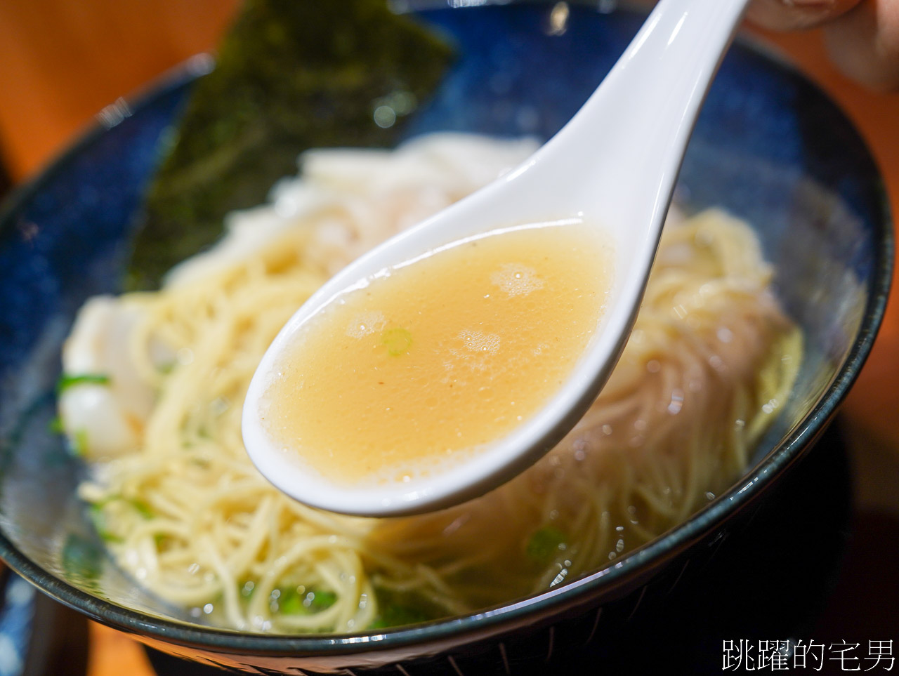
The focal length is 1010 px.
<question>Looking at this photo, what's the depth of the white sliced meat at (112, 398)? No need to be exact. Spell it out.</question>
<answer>Twenty centimetres.</answer>
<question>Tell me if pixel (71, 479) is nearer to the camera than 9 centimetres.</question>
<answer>No.</answer>
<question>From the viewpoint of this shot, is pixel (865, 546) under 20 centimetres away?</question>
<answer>Yes.</answer>
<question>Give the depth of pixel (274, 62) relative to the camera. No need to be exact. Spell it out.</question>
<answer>Twenty-five centimetres.</answer>
